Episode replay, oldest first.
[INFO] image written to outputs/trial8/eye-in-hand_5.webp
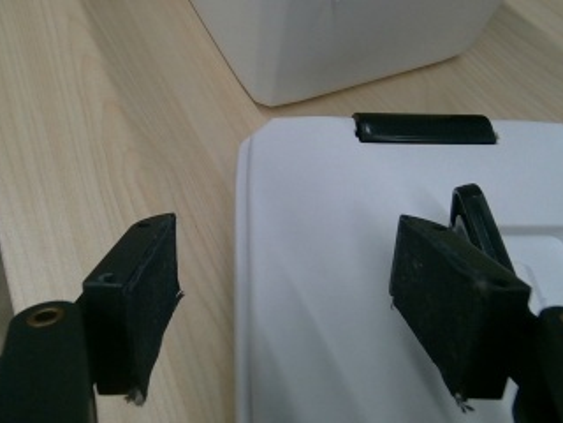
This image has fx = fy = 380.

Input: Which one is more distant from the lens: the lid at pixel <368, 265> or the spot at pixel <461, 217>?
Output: lid at pixel <368, 265>
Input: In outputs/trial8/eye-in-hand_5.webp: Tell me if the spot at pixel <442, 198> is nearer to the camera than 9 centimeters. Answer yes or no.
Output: no
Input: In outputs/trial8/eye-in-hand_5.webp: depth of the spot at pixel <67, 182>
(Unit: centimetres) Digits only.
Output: 17.7
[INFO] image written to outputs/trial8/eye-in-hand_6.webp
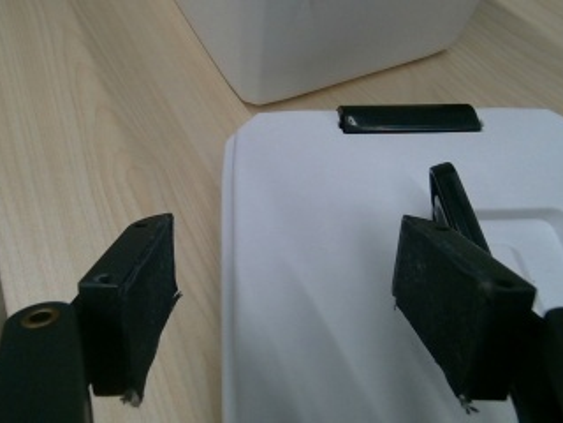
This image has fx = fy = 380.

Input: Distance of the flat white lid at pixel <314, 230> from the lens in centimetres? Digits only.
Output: 15.3
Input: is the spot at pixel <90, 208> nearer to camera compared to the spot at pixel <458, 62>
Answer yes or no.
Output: yes
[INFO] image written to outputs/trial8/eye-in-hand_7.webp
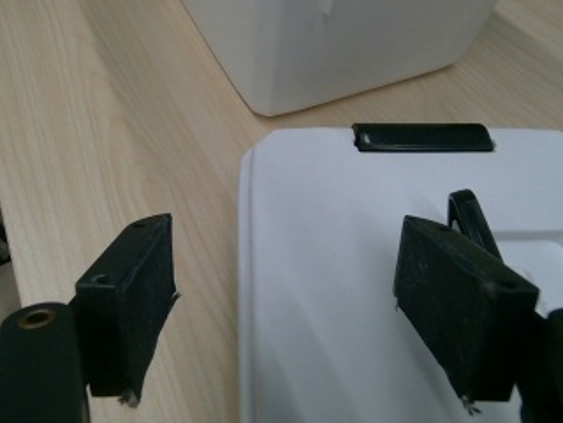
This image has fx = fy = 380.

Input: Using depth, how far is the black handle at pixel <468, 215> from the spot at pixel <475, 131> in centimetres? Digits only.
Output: 9.8
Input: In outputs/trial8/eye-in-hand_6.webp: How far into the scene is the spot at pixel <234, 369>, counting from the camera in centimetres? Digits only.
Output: 12.5
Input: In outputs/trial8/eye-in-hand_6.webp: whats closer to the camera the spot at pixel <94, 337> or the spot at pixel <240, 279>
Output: spot at pixel <94, 337>
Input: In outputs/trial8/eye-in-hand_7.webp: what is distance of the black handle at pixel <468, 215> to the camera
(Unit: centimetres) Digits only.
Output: 11.6
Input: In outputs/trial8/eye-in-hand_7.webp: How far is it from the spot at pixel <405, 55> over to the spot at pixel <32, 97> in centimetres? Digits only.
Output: 22.1
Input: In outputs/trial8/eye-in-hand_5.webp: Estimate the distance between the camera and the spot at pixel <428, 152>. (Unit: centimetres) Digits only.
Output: 18.1
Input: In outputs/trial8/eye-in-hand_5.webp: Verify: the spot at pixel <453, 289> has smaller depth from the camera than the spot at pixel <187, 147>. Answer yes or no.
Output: yes
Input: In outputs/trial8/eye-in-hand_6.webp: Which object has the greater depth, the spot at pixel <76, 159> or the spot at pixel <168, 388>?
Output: spot at pixel <76, 159>
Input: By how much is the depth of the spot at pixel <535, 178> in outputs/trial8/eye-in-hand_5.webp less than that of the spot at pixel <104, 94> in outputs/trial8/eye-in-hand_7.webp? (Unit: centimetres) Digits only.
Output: 3.8
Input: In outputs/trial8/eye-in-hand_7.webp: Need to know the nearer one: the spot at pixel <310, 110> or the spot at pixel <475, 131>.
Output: spot at pixel <475, 131>
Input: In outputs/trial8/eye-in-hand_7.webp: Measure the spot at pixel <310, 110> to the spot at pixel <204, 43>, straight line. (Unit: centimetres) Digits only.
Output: 9.0
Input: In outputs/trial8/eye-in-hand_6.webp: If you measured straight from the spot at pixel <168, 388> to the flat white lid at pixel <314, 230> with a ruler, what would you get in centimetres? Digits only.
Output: 8.3
